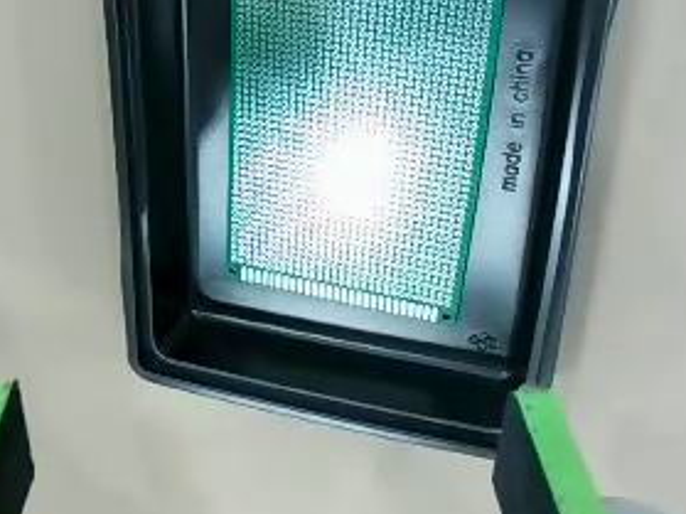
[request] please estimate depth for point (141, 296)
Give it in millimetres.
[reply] 287 mm
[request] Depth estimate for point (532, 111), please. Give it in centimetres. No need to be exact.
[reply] 25 cm
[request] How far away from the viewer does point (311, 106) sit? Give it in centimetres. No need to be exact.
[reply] 27 cm
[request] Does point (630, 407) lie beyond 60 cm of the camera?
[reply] no
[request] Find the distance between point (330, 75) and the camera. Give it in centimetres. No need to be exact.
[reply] 26 cm
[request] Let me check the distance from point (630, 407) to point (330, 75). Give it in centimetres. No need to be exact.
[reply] 15 cm
